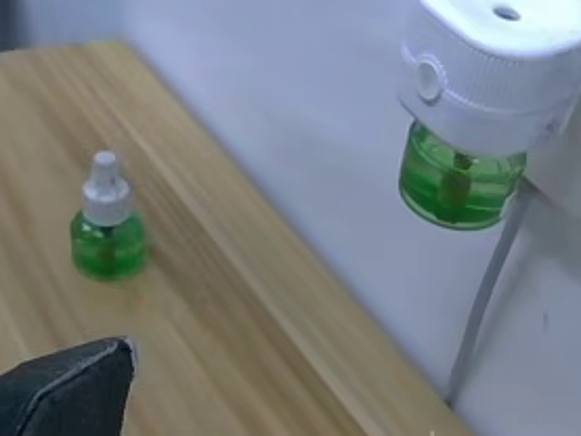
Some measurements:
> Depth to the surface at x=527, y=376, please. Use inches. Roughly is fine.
17
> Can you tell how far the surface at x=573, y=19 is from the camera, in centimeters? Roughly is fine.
27
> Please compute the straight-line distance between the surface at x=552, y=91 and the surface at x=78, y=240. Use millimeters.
346
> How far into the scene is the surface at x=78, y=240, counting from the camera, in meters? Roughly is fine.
0.53
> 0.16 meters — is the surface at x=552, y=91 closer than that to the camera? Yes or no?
no
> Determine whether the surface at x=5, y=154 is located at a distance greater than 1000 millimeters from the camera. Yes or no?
no
